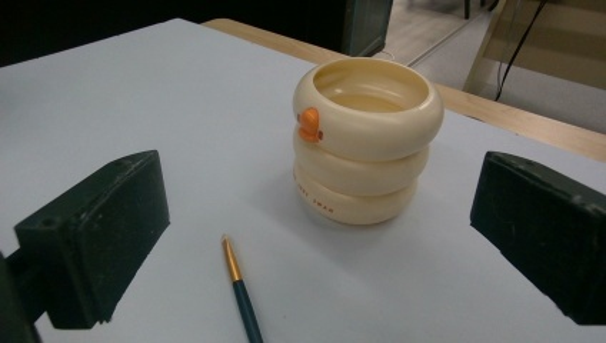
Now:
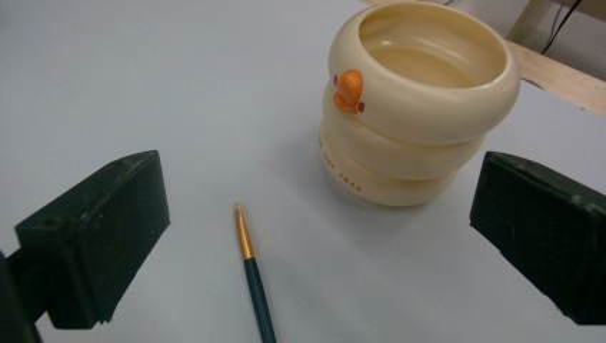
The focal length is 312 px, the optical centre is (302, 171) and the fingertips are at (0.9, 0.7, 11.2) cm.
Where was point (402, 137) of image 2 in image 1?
[357, 156]
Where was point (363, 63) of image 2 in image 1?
[318, 102]
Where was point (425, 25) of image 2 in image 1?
[367, 75]
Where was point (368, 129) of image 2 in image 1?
[330, 155]
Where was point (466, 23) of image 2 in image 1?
[398, 69]
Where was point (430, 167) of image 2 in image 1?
[388, 182]
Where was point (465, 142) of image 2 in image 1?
[410, 155]
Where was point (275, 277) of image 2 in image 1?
[262, 296]
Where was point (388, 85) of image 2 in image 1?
[340, 116]
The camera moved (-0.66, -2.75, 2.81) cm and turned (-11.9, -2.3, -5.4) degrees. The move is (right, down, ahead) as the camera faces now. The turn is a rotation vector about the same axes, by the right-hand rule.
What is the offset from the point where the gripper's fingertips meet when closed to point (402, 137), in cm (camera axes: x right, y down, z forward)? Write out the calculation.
Same point in image 1: (357, 156)
Lens distortion: small
With the camera's turn undone = (357, 156) rotated by (11.9, 2.3, 5.4) degrees = (376, 95)
Parallax in y = 95 − 137 = -42 px
Pixels from centre = 95 − 171 = -76 px
Depth = (focal length × move down − pixels from centre × move ahead) ÷ parallax = (312 × (-2.75) − (-76) × 2.81) ÷ (-42) = (-858 − (-213.56)) ÷ (-42) = -644.44 ÷ (-42) = 15.3 cm
Right of the camera = (x − centre x) × depth ÷ focal length = (402 − 302) × 15.3 ÷ 312 = 4.9 cm
Down from the camera = (y − centre y) × depth ÷ focal length = (137 − 171) × 15.3 ÷ 312 = -1.7 cm
Offset = (right, down, depth) − fingertips = (4.9, -1.7, 15.3) − (0.9, 0.7, 11.2) = (4.0, -2.4, 4.1) cm
Is that point where the fingertips would close? no
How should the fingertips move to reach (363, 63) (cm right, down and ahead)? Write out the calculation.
Same point in image 1: (318, 102)
Lens distortion: small
With the camera's turn undone = (318, 102) rotated by (11.9, 2.3, 5.4) degrees = (342, 32)
Parallax in y = 32 − 63 = -31 px
Pixels from centre = 32 − 171 = -139 px
Depth = (focal length × move down − pixels from centre × move ahead) ÷ parallax = (312 × (-2.75) − (-139) × 2.81) ÷ (-31) = (-858 − (-390.59)) ÷ (-31) = -467.41 ÷ (-31) = 15.1 cm
Right of the camera = (x − centre x) × depth ÷ focal length = (363 − 302) × 15.1 ÷ 312 = 3.0 cm
Down from the camera = (y − centre y) × depth ÷ focal length = (63 − 171) × 15.1 ÷ 312 = -5.2 cm
Offset = (right, down, depth) − fingertips = (3.0, -5.2, 15.1) − (0.9, 0.7, 11.2) = (2.1, -5.9, 3.9) cm
Is that point where the fingertips would close? no
